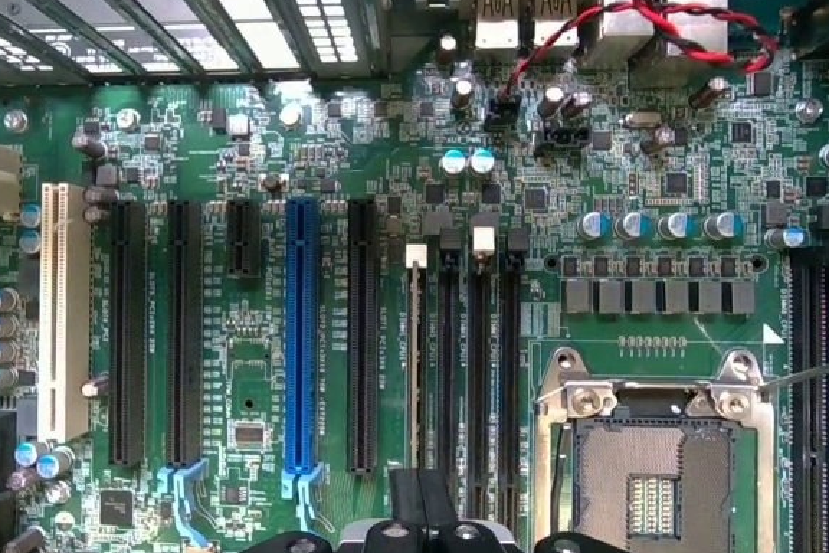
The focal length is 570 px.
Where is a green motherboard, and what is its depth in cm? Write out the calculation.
Pixel: (472, 313)
Edge pixels: (88, 340), (790, 334)
Apparent span = sqrt((790 - 88)**2 + (340 - 334)**2) = 702 px
Actual span ~ 23.7 cm
Depth = focal length * actual span / apparent span = 570 * 23.7 / 702 = 19.2 cm
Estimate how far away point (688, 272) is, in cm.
18.5
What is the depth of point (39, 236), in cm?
19.3
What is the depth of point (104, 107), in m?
0.20
